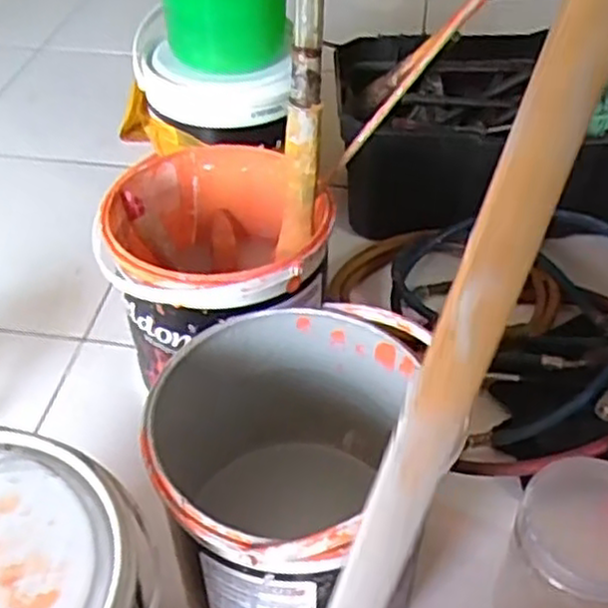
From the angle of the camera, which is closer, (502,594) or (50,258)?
(502,594)

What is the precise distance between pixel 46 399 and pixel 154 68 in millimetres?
330

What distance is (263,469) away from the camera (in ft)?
2.062

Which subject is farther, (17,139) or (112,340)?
(17,139)

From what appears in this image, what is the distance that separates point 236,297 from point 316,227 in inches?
3.30

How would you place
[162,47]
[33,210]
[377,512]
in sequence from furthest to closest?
[33,210] → [162,47] → [377,512]

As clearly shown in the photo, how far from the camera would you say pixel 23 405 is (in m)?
0.672

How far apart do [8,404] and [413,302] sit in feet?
1.265

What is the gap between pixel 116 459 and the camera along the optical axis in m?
0.676

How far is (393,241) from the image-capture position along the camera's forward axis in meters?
0.807

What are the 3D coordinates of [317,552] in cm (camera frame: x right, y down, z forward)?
(0.7, 12.4, 36.9)

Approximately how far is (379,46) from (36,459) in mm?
636

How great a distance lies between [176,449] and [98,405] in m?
0.130

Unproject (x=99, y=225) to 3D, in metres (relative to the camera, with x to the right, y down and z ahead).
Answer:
(-0.157, -0.060, 0.578)

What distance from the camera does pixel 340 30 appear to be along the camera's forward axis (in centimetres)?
124.5

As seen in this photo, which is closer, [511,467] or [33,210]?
[511,467]

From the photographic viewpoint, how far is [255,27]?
69.8cm

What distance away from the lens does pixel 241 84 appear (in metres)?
0.725

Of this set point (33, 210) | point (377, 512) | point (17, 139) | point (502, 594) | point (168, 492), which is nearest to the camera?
point (377, 512)

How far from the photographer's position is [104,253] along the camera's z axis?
56.3 centimetres

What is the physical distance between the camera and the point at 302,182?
55.6 cm

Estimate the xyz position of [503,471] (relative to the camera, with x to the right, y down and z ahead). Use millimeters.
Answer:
(157, 132, 580)

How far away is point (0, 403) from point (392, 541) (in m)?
0.531
